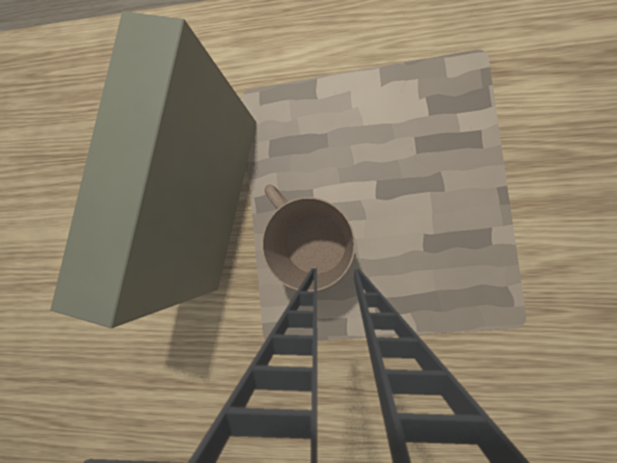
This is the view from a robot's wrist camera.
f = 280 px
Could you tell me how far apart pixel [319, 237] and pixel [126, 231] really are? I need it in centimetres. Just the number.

18.1

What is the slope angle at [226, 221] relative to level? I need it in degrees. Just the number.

90

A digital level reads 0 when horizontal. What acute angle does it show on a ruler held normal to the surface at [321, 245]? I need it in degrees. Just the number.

90

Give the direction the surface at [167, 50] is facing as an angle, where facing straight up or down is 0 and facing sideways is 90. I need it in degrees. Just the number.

0

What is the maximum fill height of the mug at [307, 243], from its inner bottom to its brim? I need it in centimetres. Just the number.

7.2

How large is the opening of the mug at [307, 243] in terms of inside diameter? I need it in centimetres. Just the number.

7.6

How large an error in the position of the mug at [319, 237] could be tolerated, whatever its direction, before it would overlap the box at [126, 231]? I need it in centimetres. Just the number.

4.2

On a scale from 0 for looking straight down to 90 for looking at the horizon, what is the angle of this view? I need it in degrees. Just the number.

7

